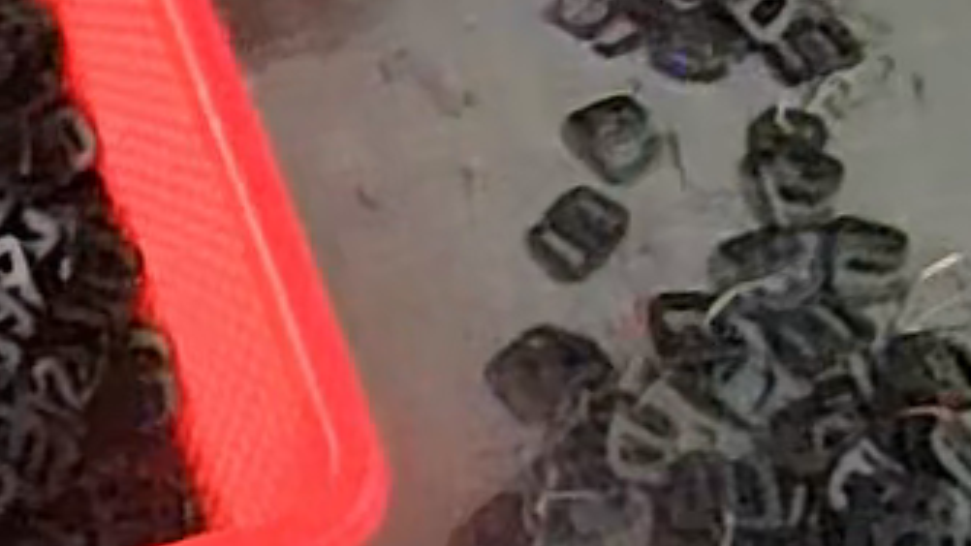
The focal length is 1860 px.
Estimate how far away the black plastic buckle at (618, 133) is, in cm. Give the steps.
Opposite edges: (576, 109), (643, 174)
Physical size ≈ 3.2 cm
Size in the image = √((643 − 576)² + (174 − 109)²) = 93 px
Distance = focal length × physical size ÷ size in the image = 1860 × 3.2 ÷ 93 = 64.0 cm
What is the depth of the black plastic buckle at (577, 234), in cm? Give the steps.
Opposite edges: (610, 197), (544, 272)
Physical size ≈ 3.4 cm
Size in the image = √((610 − 544)² + (272 − 197)²) = 100 px
Distance = focal length × physical size ÷ size in the image = 1860 × 3.4 ÷ 100 = 63.2 cm
